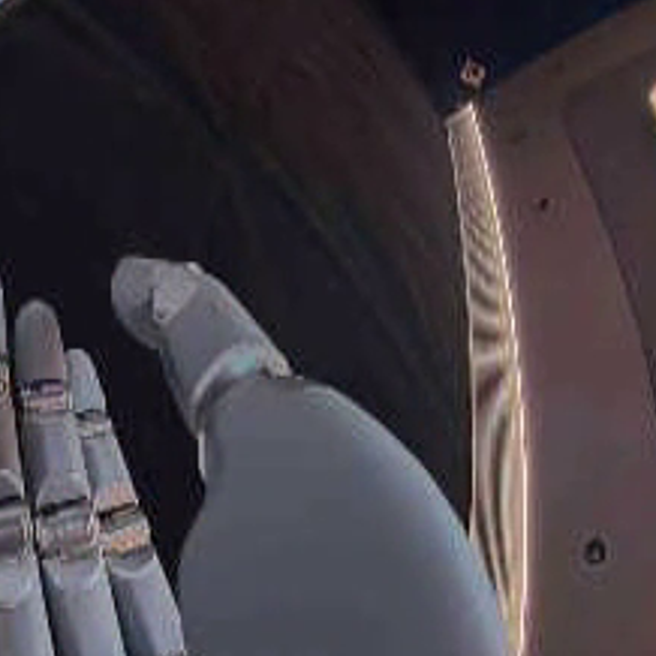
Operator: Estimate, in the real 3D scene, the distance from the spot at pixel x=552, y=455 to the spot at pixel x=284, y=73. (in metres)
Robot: A string stretched from the spot at pixel x=552, y=455 to the spot at pixel x=284, y=73 would measure 1.56 metres.
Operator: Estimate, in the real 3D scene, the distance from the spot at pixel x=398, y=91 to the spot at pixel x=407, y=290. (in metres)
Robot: A string stretched from the spot at pixel x=398, y=91 to the spot at pixel x=407, y=290 would measure 1.06 metres.
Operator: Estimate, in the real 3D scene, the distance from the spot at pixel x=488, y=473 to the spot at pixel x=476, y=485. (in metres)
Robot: A string stretched from the spot at pixel x=488, y=473 to the spot at pixel x=476, y=485 would measure 0.07 metres.
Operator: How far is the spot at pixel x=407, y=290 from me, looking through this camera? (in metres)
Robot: From where the picture was taken, the spot at pixel x=407, y=290 is about 1.55 metres away.
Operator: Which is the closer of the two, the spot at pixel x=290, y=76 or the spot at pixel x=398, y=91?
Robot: In this photo, of the spot at pixel x=290, y=76 and the spot at pixel x=398, y=91, the one closer to the camera is the spot at pixel x=290, y=76.
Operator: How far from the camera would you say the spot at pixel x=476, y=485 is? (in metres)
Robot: Measured from the camera, the spot at pixel x=476, y=485 is 1.67 metres away.
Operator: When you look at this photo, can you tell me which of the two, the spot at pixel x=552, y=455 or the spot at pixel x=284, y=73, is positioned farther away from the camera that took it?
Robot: Checking the spot at pixel x=552, y=455 against the spot at pixel x=284, y=73, the farther from the camera turns out to be the spot at pixel x=552, y=455.
